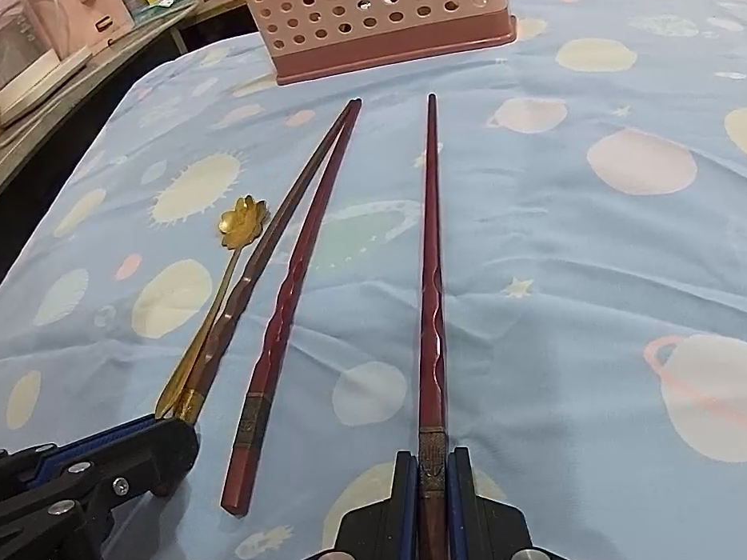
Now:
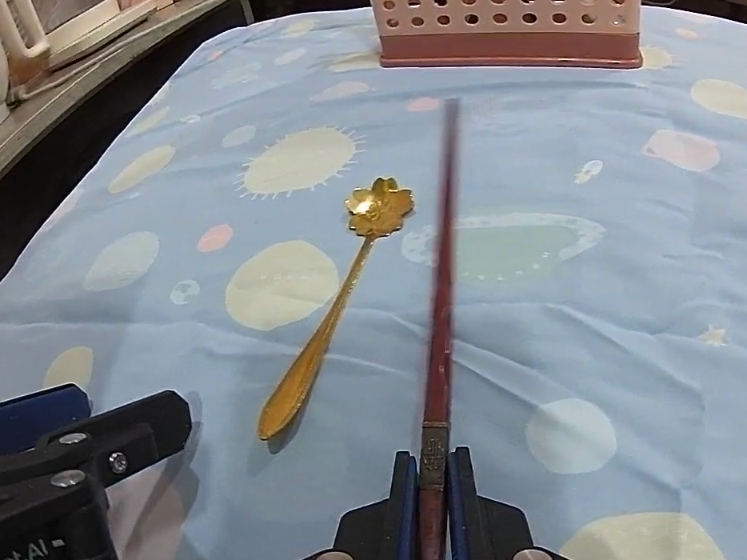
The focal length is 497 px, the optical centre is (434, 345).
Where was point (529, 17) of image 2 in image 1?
[396, 15]
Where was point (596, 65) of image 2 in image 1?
[466, 48]
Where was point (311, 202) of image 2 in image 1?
[199, 224]
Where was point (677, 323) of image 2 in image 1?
[480, 282]
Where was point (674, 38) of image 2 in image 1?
[556, 5]
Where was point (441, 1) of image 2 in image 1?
[315, 16]
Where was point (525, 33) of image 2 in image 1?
[395, 31]
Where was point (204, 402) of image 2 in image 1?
[110, 403]
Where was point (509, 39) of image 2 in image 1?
[383, 39]
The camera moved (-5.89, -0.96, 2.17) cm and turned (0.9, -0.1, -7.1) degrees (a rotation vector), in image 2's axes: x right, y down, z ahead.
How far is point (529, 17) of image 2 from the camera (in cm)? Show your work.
In image 1: (396, 15)
Lens distortion: too large to triangulate
Depth by eye ≈ 26.5 cm
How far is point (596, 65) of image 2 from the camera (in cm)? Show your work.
In image 1: (466, 48)
Lens distortion: too large to triangulate
Depth by eye ≈ 27.2 cm
